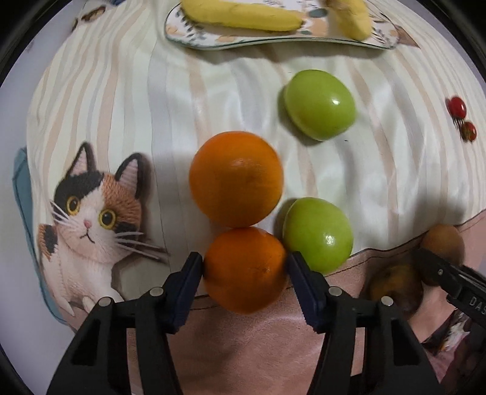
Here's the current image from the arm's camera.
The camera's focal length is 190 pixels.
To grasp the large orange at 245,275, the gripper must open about 48mm.
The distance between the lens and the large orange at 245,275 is 95mm.
